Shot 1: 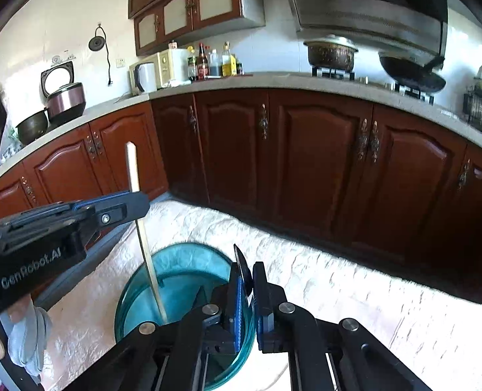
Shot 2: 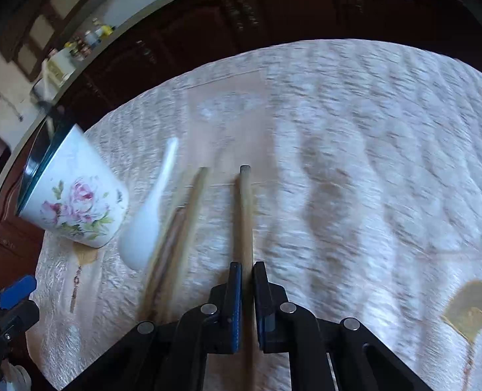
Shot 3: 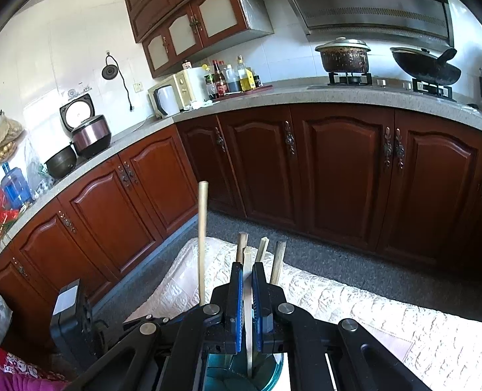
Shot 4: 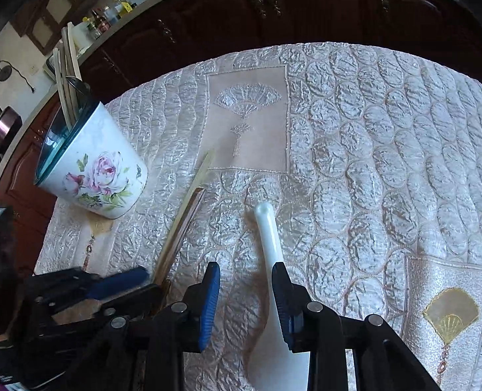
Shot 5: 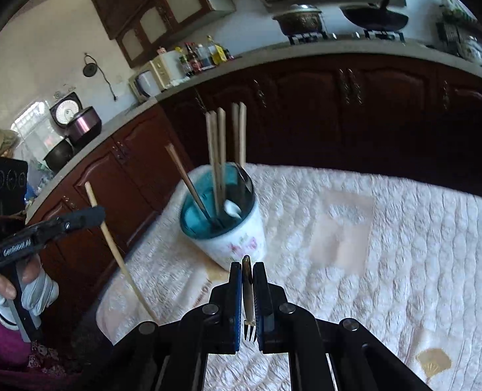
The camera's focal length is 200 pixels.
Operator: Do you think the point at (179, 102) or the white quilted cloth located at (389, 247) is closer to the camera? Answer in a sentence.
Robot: The nearer one is the white quilted cloth located at (389, 247).
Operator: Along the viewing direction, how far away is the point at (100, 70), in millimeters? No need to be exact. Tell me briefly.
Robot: That's 1229 mm.
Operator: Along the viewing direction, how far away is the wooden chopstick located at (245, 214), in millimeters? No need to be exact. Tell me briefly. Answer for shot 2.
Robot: Looks like 143 mm.
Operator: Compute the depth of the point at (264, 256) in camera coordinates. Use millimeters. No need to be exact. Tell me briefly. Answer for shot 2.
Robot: The depth is 124 mm.
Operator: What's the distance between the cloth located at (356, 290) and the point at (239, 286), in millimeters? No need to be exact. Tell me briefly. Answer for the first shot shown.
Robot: About 195 mm apart.
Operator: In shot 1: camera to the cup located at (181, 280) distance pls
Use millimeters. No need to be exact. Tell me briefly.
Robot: Around 177 mm.
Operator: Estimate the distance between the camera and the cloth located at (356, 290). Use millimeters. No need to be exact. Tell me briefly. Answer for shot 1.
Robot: 205 mm, roughly.
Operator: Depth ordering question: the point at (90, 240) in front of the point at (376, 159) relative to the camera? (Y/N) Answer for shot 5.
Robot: N
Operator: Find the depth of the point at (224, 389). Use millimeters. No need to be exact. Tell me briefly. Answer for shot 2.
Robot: About 81 mm.
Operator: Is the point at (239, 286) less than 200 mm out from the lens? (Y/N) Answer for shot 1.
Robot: Y
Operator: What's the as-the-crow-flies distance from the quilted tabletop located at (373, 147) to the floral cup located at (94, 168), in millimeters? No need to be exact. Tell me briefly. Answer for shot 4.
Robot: 257 mm or so.
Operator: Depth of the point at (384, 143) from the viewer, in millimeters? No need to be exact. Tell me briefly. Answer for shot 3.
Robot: 565 mm, roughly.
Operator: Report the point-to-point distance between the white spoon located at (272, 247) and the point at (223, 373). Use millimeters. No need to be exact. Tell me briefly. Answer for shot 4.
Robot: 101 mm
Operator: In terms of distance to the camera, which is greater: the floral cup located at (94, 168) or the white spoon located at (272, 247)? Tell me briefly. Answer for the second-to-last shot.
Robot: It would be the floral cup.
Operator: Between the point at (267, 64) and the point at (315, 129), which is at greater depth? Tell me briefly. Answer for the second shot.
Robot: Looks like the point at (267, 64).
